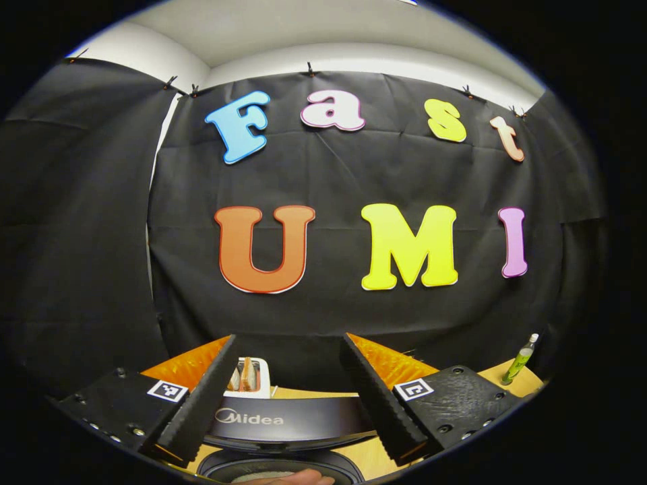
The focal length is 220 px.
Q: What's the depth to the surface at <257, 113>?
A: ~62.0 cm
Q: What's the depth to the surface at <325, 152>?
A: ~63.7 cm
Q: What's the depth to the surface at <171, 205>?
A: ~58.2 cm
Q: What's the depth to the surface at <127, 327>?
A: ~42.0 cm
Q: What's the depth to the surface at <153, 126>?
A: ~50.9 cm
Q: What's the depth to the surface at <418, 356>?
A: ~60.4 cm
